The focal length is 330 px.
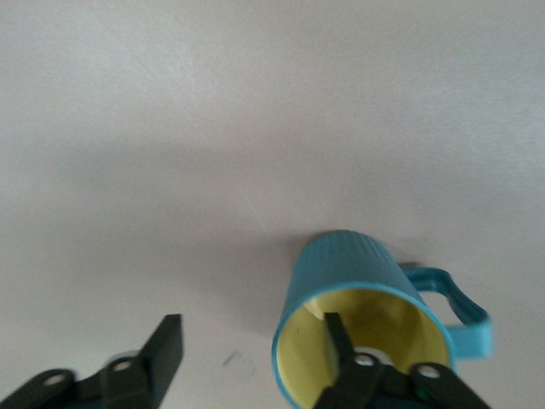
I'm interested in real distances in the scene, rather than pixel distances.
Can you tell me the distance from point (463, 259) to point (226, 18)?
234 millimetres

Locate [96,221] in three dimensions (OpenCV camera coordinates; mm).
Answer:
(-142, 13, 262)

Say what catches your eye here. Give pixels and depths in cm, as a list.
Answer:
- cup (363,329): 22.9 cm

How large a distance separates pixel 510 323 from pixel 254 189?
0.21 m

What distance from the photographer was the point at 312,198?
0.24 meters

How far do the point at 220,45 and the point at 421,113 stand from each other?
14.4 cm

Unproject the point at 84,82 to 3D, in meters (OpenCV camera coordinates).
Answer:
(-0.140, -0.091, 0.241)

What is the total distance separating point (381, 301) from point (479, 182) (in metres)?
0.10

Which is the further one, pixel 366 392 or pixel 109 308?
pixel 109 308

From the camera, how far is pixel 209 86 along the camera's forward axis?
230 mm

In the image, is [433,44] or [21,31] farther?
[21,31]

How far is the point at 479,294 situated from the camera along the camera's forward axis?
0.769ft

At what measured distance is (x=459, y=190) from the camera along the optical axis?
0.732ft

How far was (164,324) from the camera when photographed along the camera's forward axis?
0.14 m

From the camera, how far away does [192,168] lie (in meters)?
0.24

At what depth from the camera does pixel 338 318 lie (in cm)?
14.8

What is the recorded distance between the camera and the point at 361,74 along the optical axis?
0.22 metres

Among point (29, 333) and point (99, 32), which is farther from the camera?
point (29, 333)
